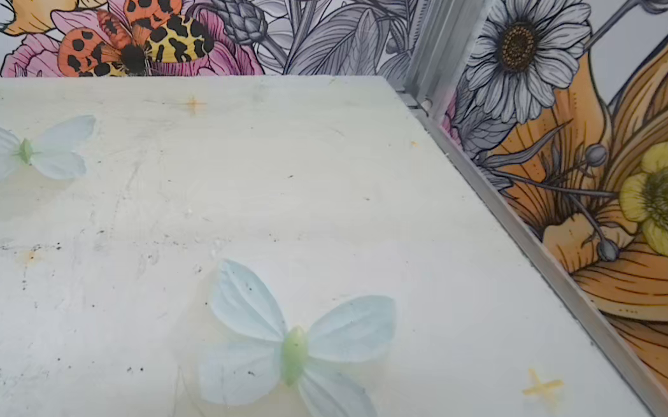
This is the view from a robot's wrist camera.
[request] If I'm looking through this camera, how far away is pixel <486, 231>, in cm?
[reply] 32.8
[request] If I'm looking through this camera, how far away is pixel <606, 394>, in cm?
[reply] 25.7
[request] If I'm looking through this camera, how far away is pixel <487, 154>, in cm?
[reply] 46.3
